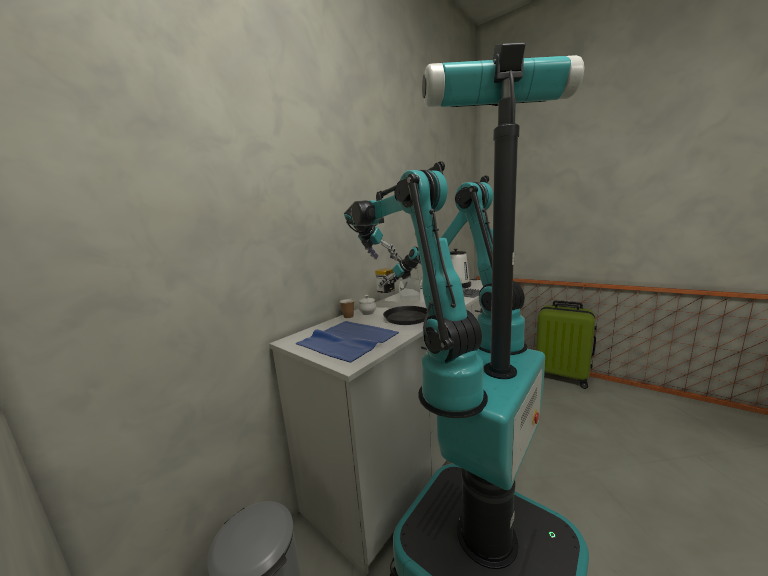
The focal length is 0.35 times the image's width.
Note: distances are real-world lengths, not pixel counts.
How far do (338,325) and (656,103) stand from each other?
91.15 inches

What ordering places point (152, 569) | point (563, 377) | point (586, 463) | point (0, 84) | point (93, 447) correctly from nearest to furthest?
point (0, 84), point (93, 447), point (152, 569), point (586, 463), point (563, 377)

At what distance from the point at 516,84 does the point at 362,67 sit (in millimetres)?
1030

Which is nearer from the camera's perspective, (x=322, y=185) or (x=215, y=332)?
(x=215, y=332)

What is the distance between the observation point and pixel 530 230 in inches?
92.60

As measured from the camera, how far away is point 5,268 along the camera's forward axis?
2.170 feet

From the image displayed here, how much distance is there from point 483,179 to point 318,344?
0.85 metres

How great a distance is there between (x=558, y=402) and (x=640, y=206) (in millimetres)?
1417

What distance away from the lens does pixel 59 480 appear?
76.1cm

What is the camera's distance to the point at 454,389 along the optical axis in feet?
2.17

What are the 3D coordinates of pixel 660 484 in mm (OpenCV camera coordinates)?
(1317, 936, 1398)

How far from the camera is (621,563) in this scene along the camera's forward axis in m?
1.10

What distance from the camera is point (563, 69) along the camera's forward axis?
0.67 m

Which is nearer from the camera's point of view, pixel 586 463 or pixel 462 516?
pixel 462 516

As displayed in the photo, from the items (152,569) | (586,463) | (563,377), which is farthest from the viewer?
(563,377)

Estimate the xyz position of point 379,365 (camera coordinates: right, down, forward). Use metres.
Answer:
(-0.016, 0.269, 1.020)

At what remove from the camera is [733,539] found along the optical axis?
115.6cm

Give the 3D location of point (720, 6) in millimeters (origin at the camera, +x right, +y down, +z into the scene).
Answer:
(1799, -1505, 1570)

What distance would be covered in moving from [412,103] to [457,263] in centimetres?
99.1

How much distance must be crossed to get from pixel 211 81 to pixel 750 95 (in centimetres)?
262.5

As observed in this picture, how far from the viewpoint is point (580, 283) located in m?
2.21

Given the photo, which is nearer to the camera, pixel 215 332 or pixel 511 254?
pixel 511 254

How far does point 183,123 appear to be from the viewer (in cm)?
89.0
